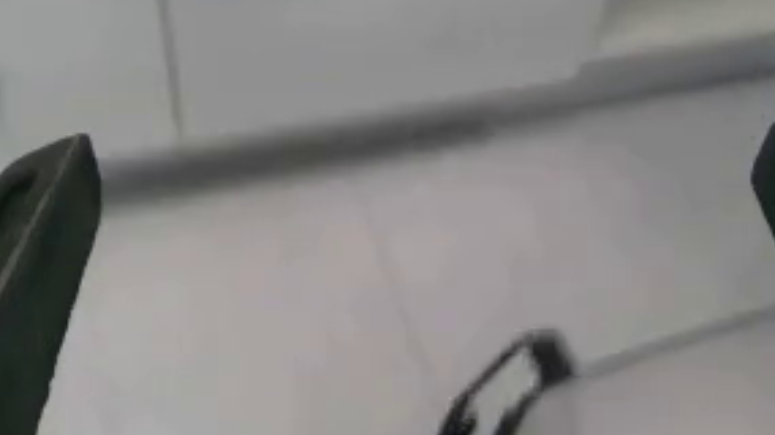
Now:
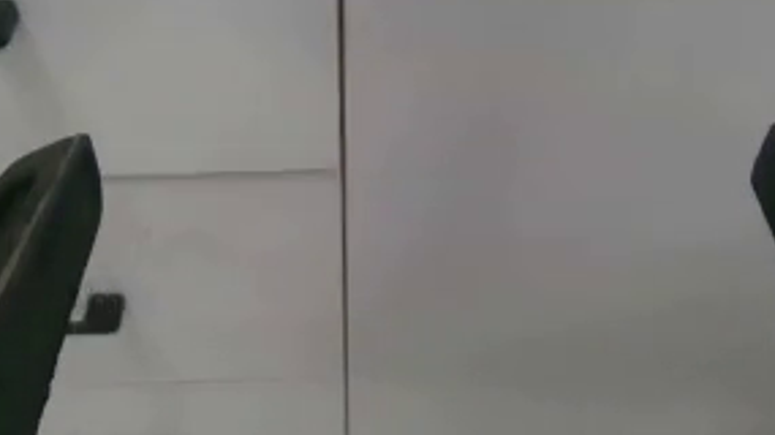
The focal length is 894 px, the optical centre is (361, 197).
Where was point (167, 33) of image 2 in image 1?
out of view
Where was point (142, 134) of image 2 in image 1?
out of view
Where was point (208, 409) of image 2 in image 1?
[15, 11]
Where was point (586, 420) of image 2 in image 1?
[394, 10]
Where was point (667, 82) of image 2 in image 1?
out of view
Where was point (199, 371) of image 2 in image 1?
out of view
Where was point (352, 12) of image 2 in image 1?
out of view
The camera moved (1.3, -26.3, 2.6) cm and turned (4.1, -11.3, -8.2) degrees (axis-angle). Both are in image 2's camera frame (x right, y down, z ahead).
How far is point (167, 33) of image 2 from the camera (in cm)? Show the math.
Match in image 1: out of view, so can't triangulate
Depth by eye ≈ 37.9 cm
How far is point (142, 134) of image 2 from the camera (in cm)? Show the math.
Match in image 1: out of view, so can't triangulate
Depth by eye ≈ 42.6 cm
